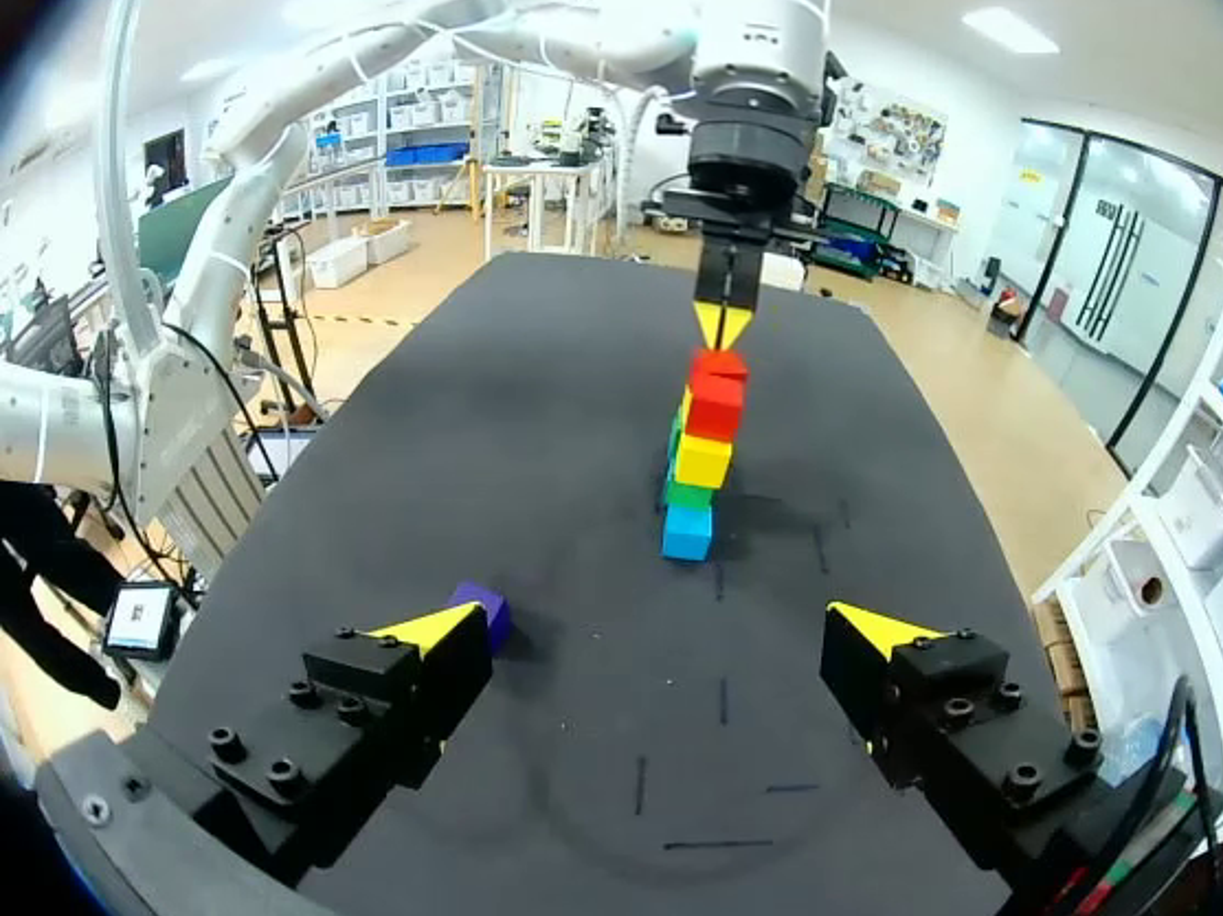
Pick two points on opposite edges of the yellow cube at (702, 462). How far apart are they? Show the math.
Real span ≈ 3.3 cm
Edges: (676, 457), (728, 468)
Apparent span = √((728 - 676)² + (468 - 457)²) = 53 px
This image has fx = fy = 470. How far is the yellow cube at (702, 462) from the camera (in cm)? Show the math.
Depth = focal length × real span / apparent span = 470 × 3.3 / 53 = 29.3 cm
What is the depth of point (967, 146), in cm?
325.7
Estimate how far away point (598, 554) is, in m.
0.317
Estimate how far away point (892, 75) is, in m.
2.953
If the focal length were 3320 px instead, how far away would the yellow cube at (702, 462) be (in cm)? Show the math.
Depth = focal length × real span / apparent span = 3320 × 3.3 / 53 = 206.7 cm
